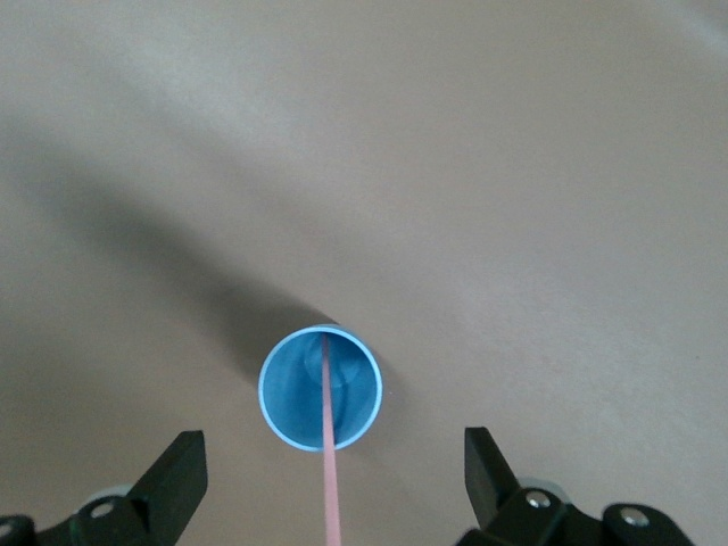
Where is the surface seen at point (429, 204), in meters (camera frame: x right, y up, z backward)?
(0.054, 0.060, -0.376)

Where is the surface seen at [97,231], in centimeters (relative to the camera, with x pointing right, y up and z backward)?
(-23.3, 3.7, -37.7)

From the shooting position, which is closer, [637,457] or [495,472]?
[495,472]

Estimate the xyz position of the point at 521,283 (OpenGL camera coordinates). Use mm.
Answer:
(133, -8, -376)

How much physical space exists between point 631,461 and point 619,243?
18.8cm

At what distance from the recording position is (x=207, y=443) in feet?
1.237

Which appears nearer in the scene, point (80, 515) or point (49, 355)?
point (80, 515)

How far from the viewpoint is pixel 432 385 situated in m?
0.377

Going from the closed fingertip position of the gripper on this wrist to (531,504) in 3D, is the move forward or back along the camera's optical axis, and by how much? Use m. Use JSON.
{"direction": "back", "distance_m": 0.062}

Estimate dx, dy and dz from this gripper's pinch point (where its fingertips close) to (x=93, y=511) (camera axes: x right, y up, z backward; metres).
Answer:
(-0.053, 0.004, 0.062)

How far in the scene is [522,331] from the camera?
37.6 centimetres

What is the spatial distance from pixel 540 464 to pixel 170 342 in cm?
33.6

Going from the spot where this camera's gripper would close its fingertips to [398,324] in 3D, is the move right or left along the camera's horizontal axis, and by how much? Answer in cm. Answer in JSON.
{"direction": "right", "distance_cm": 3.8}

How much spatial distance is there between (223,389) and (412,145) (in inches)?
10.43

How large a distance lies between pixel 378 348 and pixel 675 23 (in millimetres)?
378

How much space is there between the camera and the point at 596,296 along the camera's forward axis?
376 millimetres

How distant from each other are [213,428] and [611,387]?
344 millimetres

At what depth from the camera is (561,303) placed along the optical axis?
1.234 feet

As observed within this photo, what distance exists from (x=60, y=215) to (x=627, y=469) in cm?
53.6

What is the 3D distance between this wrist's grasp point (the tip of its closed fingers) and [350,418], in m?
0.148

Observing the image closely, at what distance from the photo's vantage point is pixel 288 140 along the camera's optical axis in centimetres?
37.6

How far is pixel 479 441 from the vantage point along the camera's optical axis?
0.135 meters

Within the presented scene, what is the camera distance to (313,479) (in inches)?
14.85

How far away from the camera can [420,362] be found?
14.83 inches

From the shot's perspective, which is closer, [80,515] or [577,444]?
[80,515]
